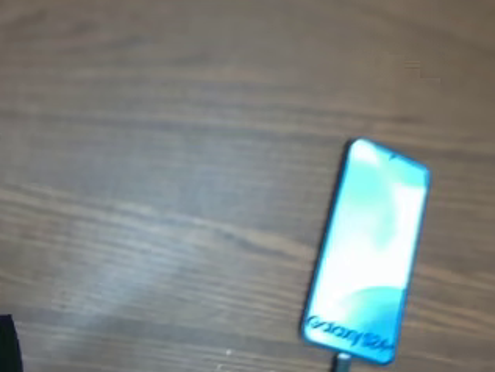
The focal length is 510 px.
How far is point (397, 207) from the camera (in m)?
0.395
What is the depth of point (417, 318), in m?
0.392
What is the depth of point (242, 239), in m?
0.358
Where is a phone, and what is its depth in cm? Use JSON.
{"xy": [353, 313], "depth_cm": 36.5}
